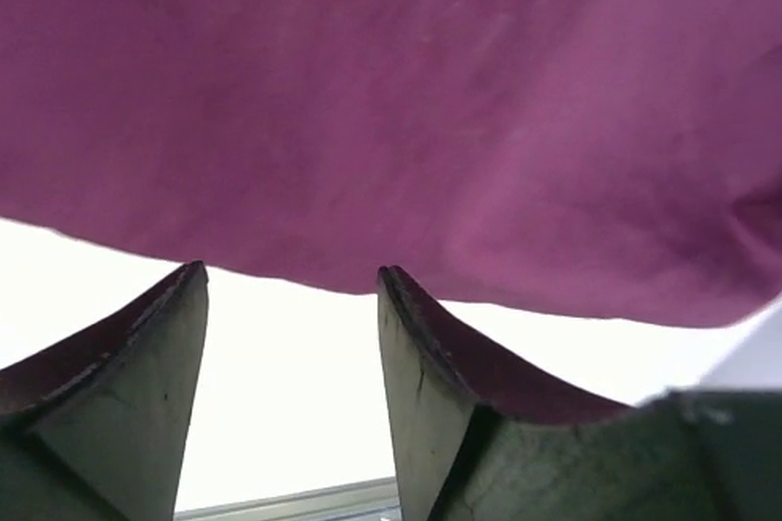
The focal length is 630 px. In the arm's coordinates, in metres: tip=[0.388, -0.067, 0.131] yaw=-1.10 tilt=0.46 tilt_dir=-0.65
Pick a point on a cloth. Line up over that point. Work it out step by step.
Cloth: at (319, 38)
Where the gripper would land: (179, 65)
Gap right in the image ≈ 0.056 m
Gap up in the image ≈ 0.000 m
Image right, in the arm's axes = (cos(yaw), sin(yaw)) = (cos(-1.10), sin(-1.10)) = (0.454, -0.891)
Image up, in the arm's axes = (-sin(yaw), cos(yaw)) = (0.891, 0.454)
Move = gap right × image right + gap up × image up = 0.056 × (0.454, -0.891) + 0.000 × (0.891, 0.454) = (0.025, -0.050) m
New position = tip + move = (0.388, -0.067) + (0.025, -0.050) = (0.413, -0.117) m
Distance to move = √(0.025² + (-0.050)²) = 0.056 m
Lined up already (within 0.02 m)? 0.056 ≥ 0.02, so no
